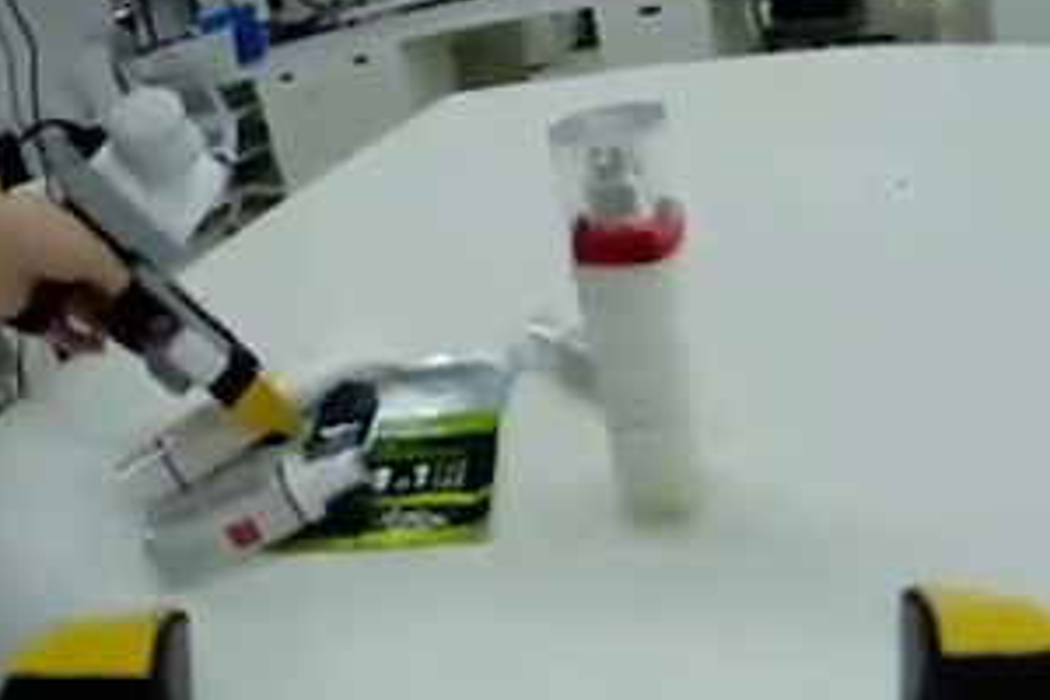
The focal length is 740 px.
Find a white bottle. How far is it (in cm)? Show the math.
Pixel: (631, 232)
Edges: (583, 322), (680, 308)
Size in pixels = √((680 − 583)² + (322 − 308)²) = 98 px
Physical size ≈ 3.5 cm
Distance from the camera = focal length × physical size / size in pixels = 740 × 3.5 / 98 = 26.4 cm
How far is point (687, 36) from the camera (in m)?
2.276
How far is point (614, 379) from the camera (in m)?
0.274
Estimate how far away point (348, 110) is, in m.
2.835
